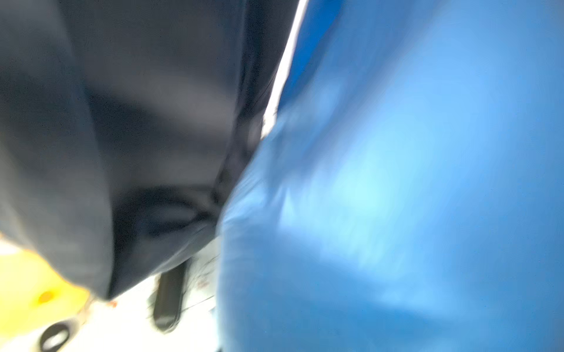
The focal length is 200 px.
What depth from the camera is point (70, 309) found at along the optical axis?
212mm

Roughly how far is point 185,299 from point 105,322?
0.09 m

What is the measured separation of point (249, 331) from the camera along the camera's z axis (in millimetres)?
118

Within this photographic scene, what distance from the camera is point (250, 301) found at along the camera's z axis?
0.420 ft

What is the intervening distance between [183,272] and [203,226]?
0.08m

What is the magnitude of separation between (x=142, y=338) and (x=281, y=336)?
219mm

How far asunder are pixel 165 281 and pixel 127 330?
0.210 feet

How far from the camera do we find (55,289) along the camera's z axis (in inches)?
7.69

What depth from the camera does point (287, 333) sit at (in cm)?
11.5

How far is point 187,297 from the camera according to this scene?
26.8 centimetres

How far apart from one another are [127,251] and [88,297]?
0.578ft

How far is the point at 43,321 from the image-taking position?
19.3cm

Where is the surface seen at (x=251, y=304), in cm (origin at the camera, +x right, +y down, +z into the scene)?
(-1.1, 7.9, 12.7)

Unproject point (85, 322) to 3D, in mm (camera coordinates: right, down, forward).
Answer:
(-214, 163, 230)

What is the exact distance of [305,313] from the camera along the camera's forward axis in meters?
0.12

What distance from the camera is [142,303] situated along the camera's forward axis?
0.25 metres

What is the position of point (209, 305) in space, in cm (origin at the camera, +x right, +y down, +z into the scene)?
(-8.1, 16.7, 26.9)
